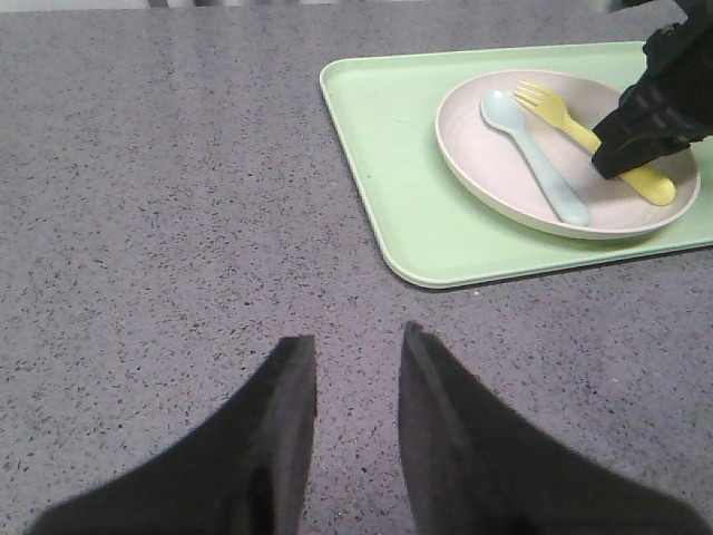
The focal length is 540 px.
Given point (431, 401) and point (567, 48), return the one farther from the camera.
Point (567, 48) is the farther one.
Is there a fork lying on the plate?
Yes, there is.
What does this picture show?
A speckled grey surface holds a light green tray with a pale pink plate, a light blue spoon and a yellow fork, with a black gripper-like object reaching in at the right and blurry dark fingers at the bottom.
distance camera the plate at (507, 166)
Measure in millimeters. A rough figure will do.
Somewhere near 428 mm.
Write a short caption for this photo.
A plate with a spoon and a fork rests on a green tray on a speckled surface.
